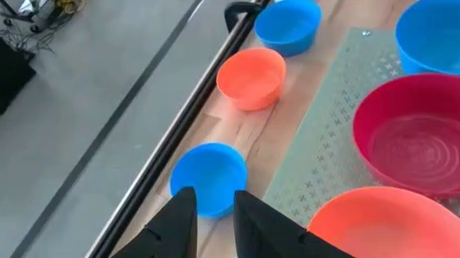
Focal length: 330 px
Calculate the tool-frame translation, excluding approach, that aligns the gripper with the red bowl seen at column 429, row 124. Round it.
Move the gripper 0.22 m to the right and 0.03 m down.
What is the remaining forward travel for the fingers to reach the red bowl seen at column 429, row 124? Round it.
Around 0.20 m to go.
